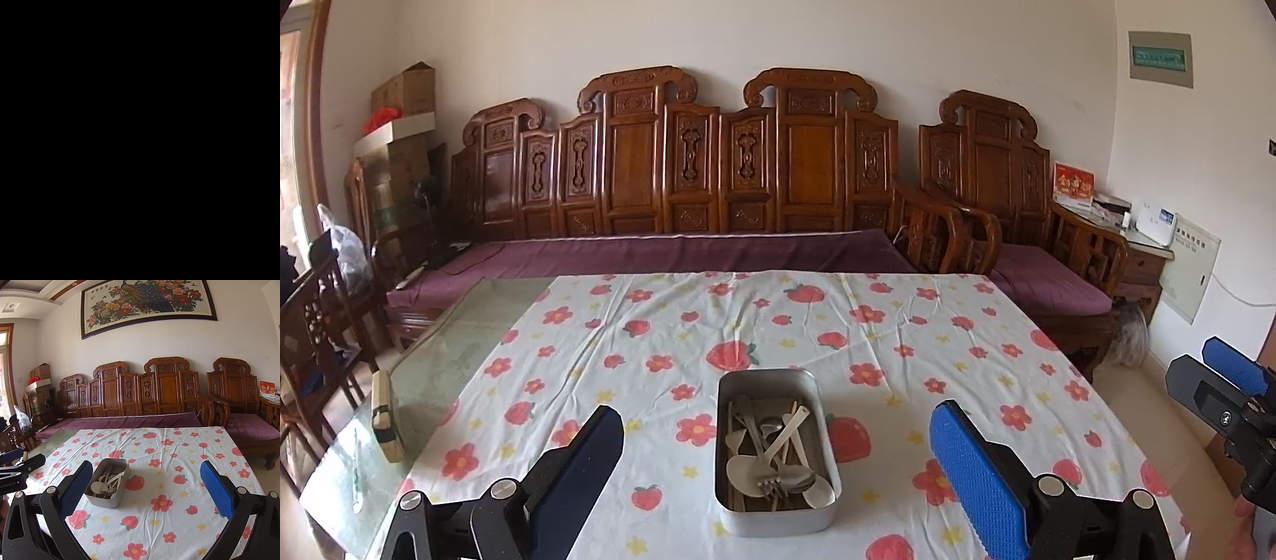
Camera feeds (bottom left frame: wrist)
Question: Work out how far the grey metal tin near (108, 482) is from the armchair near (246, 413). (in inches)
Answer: Straight line: 62.5 in.

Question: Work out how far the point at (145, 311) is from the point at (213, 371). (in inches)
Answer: Straight line: 43.4 in.

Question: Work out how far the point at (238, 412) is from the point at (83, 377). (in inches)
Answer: Straight line: 81.8 in.

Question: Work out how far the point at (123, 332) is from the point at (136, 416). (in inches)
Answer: Straight line: 42.9 in.

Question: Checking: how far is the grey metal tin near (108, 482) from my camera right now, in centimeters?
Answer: Somewhere near 44.5 cm.

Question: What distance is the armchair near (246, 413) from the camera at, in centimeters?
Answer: Roughly 119.0 cm from the viewpoint.

